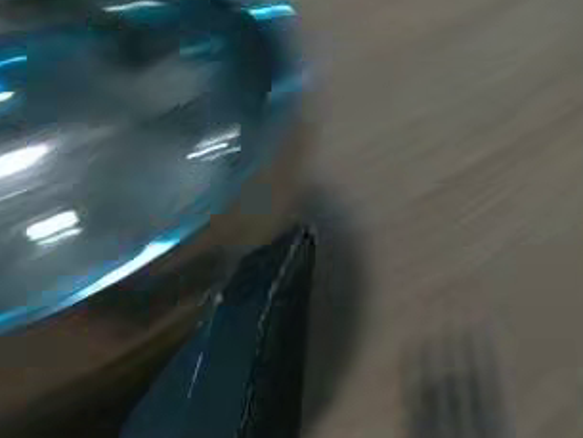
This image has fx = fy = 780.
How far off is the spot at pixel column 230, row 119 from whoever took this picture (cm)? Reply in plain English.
In this image, the depth of the spot at pixel column 230, row 119 is roughly 23.8 cm.

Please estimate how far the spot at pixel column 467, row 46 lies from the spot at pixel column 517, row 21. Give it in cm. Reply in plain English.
Taking depth into account, the spot at pixel column 467, row 46 and the spot at pixel column 517, row 21 are 3.1 cm apart.

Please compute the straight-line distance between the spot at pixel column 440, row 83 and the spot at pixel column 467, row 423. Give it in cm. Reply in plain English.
Between the spot at pixel column 440, row 83 and the spot at pixel column 467, row 423, the distance is 15.5 cm.

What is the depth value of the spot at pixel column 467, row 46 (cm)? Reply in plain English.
The camera depth at the spot at pixel column 467, row 46 is 33.1 cm.

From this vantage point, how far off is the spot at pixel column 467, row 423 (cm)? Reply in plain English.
The depth of the spot at pixel column 467, row 423 is 20.5 cm.

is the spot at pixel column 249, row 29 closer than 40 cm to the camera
yes

